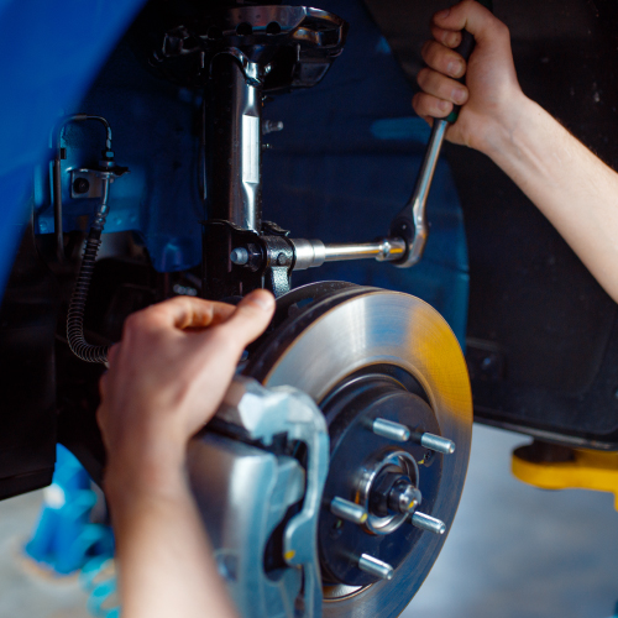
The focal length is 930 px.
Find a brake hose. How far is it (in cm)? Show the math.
Location: (90, 257)
Edges: (80, 359), (105, 121)
Span in pixels = √((105 − 80)² + (359 − 121)²) = 239 px
Real span ≈ 18.7 cm
Depth = focal length × real span / span in pixels = 930 × 18.7 / 239 = 72.8 cm
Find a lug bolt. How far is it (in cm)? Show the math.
Location: (435, 443)
Edges: (412, 435), (454, 449)
Span in pixels = √((454 − 412)² + (449 − 435)²) = 44 px
Real span ≈ 3.2 cm
Depth = focal length × real span / span in pixels = 930 × 3.2 / 44 = 67.6 cm
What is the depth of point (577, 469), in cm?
106.5
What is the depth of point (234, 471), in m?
0.534
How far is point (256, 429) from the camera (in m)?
0.542
